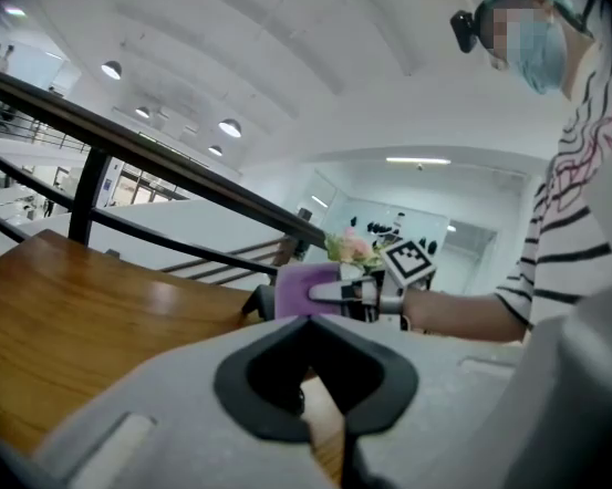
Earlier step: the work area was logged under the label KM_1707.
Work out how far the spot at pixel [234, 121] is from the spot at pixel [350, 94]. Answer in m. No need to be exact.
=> approx. 2.6 metres
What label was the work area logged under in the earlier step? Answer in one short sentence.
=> The work area was logged under the label KM_1707.
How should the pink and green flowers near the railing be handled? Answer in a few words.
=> Gently, without crushing the petals.
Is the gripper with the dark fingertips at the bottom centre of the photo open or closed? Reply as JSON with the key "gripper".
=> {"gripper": "open"}
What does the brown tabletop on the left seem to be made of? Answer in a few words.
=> Wood, with a glossy finish.
